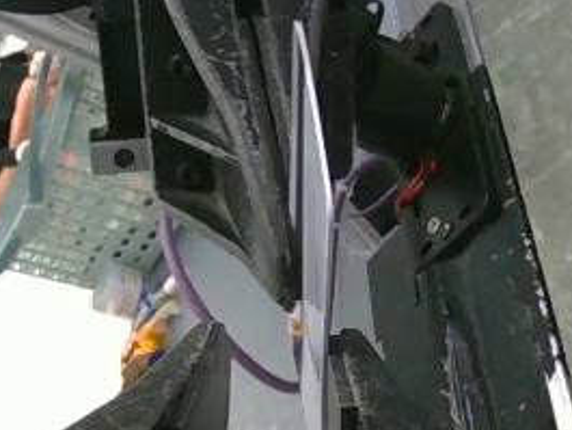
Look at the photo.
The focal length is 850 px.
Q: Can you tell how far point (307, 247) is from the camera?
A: 17.0 cm
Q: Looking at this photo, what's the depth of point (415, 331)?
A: 46.8 cm
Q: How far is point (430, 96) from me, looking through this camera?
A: 50.2 cm
